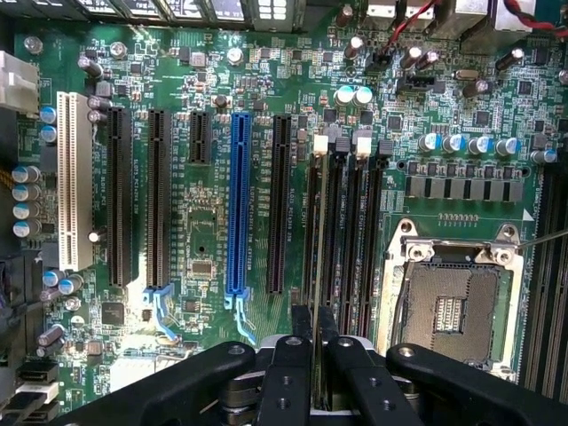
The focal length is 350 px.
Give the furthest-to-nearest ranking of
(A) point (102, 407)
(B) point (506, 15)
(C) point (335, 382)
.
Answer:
(B) point (506, 15) > (C) point (335, 382) > (A) point (102, 407)

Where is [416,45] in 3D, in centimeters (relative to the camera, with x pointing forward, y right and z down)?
(17.4, 6.7, -8.6)

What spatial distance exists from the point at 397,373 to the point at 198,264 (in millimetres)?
116

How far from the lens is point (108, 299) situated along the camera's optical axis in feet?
0.606

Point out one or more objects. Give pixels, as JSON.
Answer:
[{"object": "ram", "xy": [318, 248]}]

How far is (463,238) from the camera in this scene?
18.5 centimetres

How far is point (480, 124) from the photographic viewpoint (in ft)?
0.585

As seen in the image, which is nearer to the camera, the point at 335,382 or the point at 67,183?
the point at 335,382

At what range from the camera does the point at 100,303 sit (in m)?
0.185

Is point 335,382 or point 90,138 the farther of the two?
point 90,138

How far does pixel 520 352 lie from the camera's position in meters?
0.192

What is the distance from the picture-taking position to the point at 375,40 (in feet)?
0.568

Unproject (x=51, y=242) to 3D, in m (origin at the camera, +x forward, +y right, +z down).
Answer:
(0.175, -0.117, 0.013)

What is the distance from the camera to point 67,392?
189mm

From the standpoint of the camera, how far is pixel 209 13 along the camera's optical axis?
16.2 centimetres

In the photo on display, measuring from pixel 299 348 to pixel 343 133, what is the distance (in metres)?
0.112

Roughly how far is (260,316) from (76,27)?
17.3 centimetres
